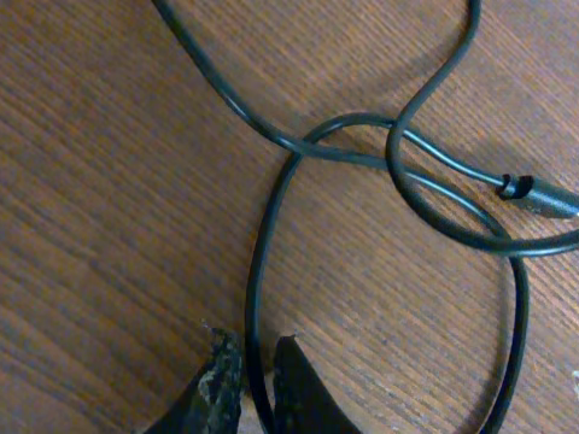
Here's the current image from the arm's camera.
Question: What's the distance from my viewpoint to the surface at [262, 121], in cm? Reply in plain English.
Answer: The camera is separated from the surface at [262, 121] by 11 centimetres.

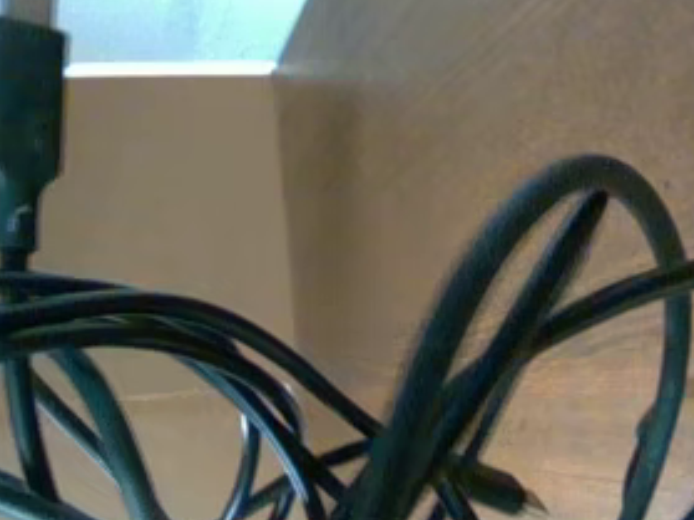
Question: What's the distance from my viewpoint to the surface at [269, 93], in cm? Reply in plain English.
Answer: The camera is separated from the surface at [269, 93] by 107 centimetres.

